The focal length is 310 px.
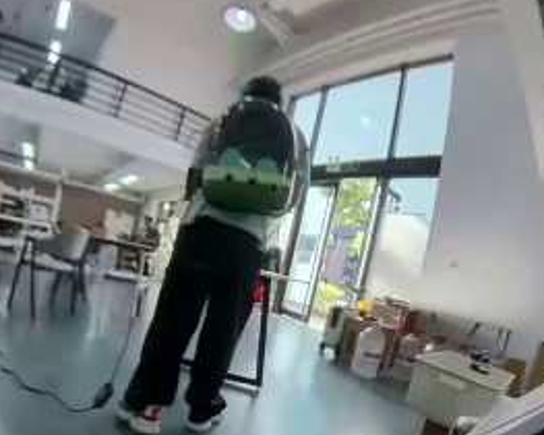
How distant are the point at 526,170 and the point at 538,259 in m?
1.000

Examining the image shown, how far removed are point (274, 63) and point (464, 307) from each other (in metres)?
5.606

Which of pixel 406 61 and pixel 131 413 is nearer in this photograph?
pixel 131 413

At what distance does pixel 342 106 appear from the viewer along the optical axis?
574.8cm

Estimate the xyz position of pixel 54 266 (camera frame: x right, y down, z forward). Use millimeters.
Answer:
(-1787, 322, 2287)

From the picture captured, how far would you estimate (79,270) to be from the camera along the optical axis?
2.619 m

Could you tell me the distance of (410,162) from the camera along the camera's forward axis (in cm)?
436.9

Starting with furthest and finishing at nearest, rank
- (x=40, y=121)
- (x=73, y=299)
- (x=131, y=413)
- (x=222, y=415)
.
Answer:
1. (x=40, y=121)
2. (x=73, y=299)
3. (x=222, y=415)
4. (x=131, y=413)

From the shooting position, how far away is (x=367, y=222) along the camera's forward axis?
4.642 m

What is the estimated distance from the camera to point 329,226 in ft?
16.958

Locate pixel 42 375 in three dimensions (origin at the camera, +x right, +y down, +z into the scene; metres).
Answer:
(-1.188, 0.735, 1.252)

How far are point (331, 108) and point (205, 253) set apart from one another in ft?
17.635

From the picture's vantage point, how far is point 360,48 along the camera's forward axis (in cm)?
515.2

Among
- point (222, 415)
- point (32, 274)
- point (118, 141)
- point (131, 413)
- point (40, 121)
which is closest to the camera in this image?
point (131, 413)

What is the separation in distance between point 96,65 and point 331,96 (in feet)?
14.952

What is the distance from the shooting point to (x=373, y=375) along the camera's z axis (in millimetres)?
2642

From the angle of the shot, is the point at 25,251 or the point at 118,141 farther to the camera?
the point at 118,141

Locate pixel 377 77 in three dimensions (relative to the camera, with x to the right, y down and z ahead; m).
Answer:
(1.789, -2.497, 5.320)

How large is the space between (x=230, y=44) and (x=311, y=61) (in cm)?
219.1

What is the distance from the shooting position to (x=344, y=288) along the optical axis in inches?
179.89

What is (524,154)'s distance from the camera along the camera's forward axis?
2.969 metres

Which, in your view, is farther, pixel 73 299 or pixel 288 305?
pixel 288 305

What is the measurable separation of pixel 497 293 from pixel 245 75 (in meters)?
6.512
